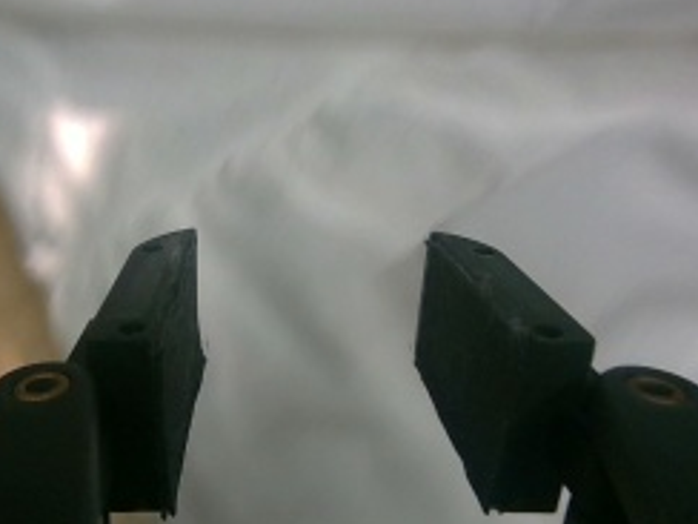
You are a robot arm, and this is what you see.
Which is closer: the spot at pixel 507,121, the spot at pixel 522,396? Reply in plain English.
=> Between the spot at pixel 507,121 and the spot at pixel 522,396, the one closer to the camera is the spot at pixel 522,396.
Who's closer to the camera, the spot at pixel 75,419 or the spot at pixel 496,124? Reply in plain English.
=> Comparing how far the spot at pixel 75,419 and the spot at pixel 496,124 are from the camera, the nearer is the spot at pixel 75,419.
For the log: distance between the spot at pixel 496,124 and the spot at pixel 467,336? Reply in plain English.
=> Going straight from the spot at pixel 496,124 to the spot at pixel 467,336 covers 6.6 in.
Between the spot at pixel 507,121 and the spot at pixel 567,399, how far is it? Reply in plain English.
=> The direct distance between the spot at pixel 567,399 and the spot at pixel 507,121 works out to 7.2 in.
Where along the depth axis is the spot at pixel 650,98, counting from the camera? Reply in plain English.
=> The range from the camera to the spot at pixel 650,98 is 9.8 in.
